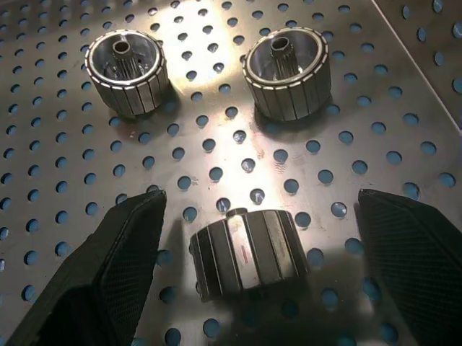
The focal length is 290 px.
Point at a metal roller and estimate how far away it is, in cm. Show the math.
Position in the image: (286, 65)
Edge pixels: (282, 29), (291, 119)
Size in the image = √((291 − 282)² + (119 − 29)²) = 90 px
Real size ≈ 3.7 cm
Distance = focal length × real size ÷ size in the image = 290 × 3.7 ÷ 90 = 11.9 cm
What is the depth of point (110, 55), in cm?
12.8
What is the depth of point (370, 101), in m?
0.123
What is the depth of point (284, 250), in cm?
8.5
